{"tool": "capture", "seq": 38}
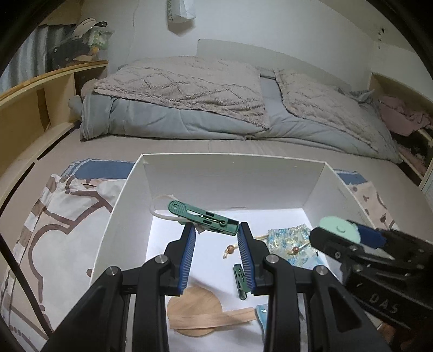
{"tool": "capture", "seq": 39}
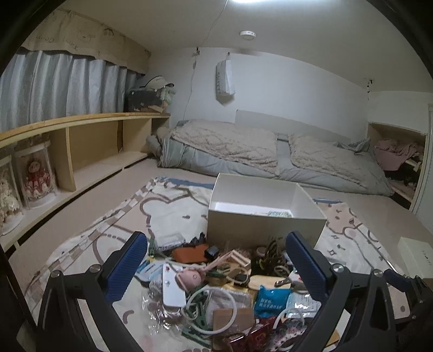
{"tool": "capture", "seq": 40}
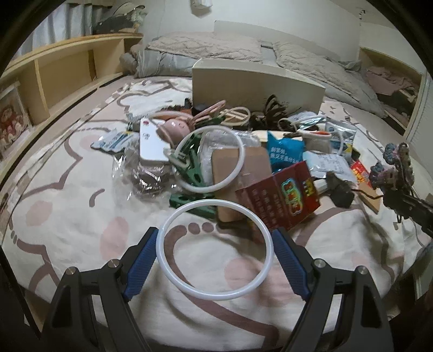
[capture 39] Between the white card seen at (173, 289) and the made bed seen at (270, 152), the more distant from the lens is the made bed.
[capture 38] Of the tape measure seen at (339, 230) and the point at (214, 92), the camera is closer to the tape measure seen at (339, 230).
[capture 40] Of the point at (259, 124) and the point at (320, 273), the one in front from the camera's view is the point at (320, 273).
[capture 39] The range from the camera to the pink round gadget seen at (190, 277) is ten inches.
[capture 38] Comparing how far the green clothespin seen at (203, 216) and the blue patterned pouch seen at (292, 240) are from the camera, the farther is the blue patterned pouch.
